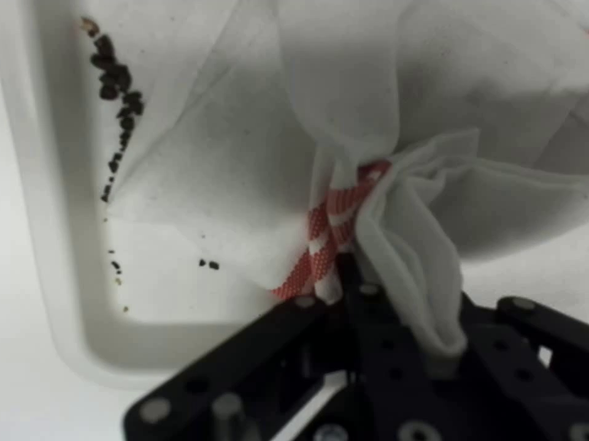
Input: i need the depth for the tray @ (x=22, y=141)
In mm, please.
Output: approximately 161 millimeters
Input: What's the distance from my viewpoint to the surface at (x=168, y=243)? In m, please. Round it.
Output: approximately 0.20 meters
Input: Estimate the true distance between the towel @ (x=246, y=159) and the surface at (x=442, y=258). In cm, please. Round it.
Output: approximately 8 centimeters
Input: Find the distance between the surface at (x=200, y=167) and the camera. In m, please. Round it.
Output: approximately 0.16 meters
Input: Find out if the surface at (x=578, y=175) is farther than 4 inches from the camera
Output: yes
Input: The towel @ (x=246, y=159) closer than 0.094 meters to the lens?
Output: no
